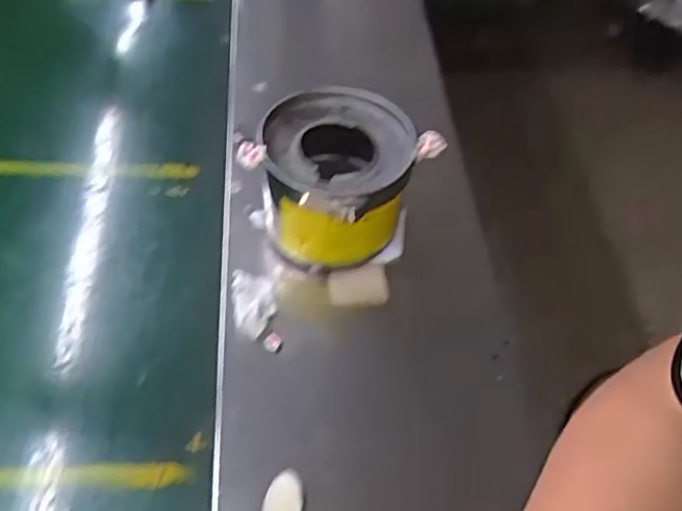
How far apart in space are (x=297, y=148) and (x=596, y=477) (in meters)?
0.38

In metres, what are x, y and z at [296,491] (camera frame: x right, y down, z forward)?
(-0.035, 0.183, 0.490)

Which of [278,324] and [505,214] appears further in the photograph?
[505,214]

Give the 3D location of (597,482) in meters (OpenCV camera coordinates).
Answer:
(0.118, 0.104, 0.293)

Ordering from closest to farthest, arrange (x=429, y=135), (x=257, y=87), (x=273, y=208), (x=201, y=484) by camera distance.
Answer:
(x=201, y=484) → (x=429, y=135) → (x=273, y=208) → (x=257, y=87)

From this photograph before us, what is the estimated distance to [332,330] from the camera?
60.2cm

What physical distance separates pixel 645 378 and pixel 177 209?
50.7cm

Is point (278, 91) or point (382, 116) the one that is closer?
point (382, 116)

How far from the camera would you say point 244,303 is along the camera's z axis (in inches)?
22.72

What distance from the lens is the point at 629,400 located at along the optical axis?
315 millimetres

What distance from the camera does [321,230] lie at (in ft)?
1.94

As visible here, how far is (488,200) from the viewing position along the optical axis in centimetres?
190.4

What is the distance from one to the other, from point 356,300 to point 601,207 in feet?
5.16

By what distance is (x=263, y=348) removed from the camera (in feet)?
1.85

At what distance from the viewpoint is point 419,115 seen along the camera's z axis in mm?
1767

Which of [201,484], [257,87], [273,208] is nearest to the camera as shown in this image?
[201,484]

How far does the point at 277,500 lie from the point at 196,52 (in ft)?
2.47

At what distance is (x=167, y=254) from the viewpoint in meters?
0.67

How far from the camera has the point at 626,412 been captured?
30.9 cm

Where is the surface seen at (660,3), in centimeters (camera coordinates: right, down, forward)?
(86.1, -67.9, 172.3)

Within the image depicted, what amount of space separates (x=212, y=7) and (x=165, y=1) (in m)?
0.07

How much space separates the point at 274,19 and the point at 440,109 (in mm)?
708

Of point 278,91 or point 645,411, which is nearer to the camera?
point 645,411
